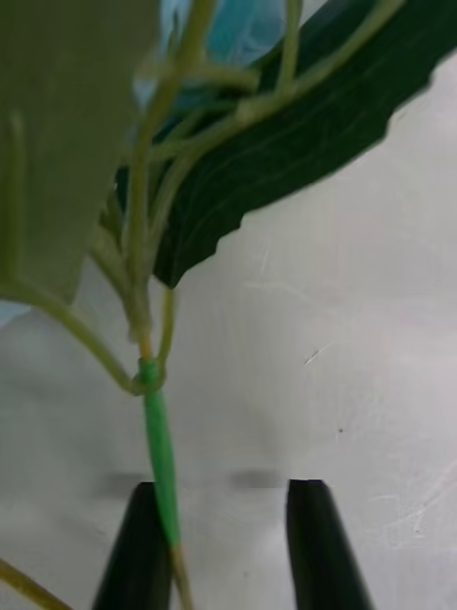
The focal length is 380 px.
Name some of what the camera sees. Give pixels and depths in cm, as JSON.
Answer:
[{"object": "green stem", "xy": [161, 458], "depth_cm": 11.0}]

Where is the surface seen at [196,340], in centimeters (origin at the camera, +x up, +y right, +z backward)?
(-1.0, -0.8, -10.7)

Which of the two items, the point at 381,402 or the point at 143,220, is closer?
the point at 143,220

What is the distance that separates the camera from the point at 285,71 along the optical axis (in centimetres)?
9.0

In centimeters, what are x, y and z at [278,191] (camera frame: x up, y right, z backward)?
(3.0, 1.4, -9.7)

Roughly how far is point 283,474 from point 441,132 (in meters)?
0.110

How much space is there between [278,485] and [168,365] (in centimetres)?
5.0

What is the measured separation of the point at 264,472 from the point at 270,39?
4.59 inches

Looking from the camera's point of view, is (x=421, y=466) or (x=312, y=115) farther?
(x=421, y=466)

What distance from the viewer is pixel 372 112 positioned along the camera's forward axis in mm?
95

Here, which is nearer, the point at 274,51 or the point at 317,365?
the point at 274,51

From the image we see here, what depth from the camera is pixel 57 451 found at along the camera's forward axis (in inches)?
4.26

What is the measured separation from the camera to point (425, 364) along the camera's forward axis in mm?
112

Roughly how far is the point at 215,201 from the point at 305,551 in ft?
0.267

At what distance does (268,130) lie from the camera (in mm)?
91

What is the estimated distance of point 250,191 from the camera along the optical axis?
0.313 ft

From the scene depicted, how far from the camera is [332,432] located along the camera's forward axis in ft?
0.369

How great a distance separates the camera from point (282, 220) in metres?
0.105
